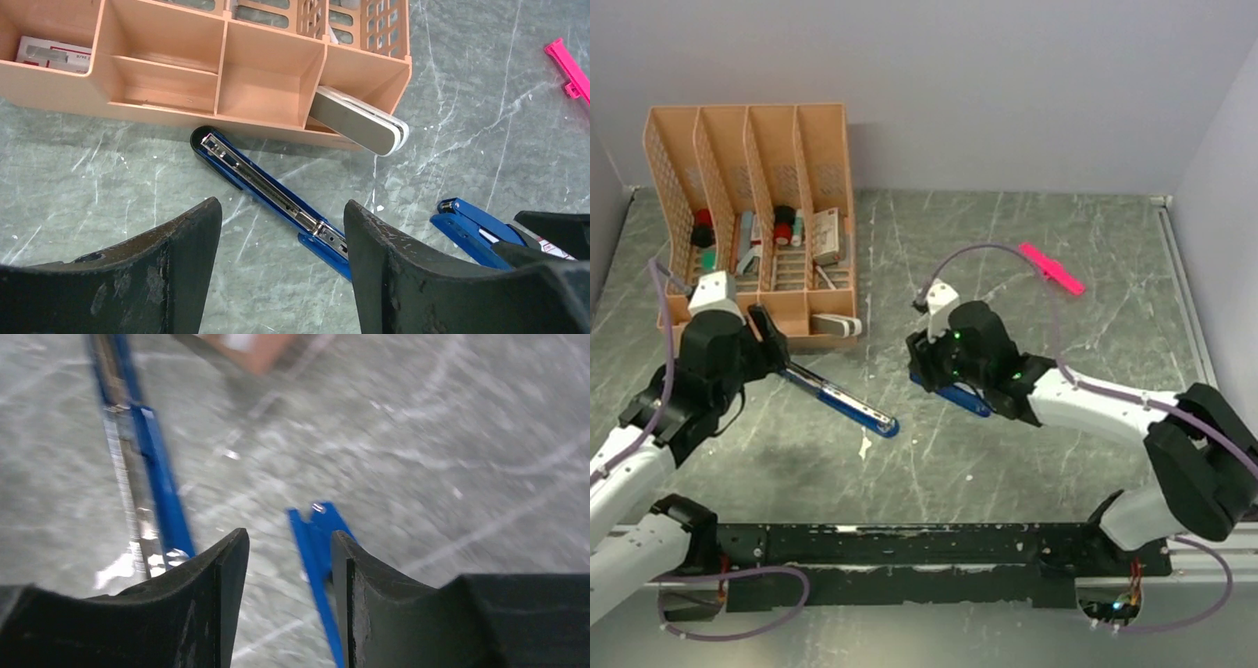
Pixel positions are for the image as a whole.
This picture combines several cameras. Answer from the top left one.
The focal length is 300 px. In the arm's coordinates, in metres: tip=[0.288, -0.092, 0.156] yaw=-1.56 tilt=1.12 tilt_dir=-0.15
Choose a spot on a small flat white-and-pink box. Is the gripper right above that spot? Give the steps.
Small flat white-and-pink box: at (51, 54)
Where the gripper would land: (238, 217)
Offset right in the image ≈ -0.163 m
Offset up in the image ≈ 0.126 m
Image right, in the arm's axes = (cos(yaw), sin(yaw)) = (cos(-1.56), sin(-1.56)) = (0.011, -1.000)
Image up, in the arm's axes = (-sin(yaw), cos(yaw)) = (1.000, 0.011)
Move = offset right × image right + offset up × image up = -0.163 × (0.011, -1.000) + 0.126 × (1.000, 0.011) = (0.124, 0.164) m
Goal = tip + move = (0.288, -0.092) + (0.124, 0.164) = (0.412, 0.072) m
Length of the move = √(0.124² + 0.164²) = 0.206 m
Lined up (within 0.02 m)? 0.206 ≥ 0.02, so no
